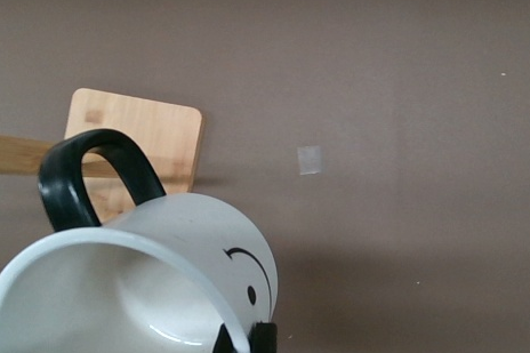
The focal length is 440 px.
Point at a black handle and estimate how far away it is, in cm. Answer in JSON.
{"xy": [65, 199], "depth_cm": 14.4}
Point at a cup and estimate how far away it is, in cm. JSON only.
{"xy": [125, 302], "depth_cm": 20.9}
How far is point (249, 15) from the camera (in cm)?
49.1
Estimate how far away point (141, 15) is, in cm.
51.1
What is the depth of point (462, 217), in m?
0.454
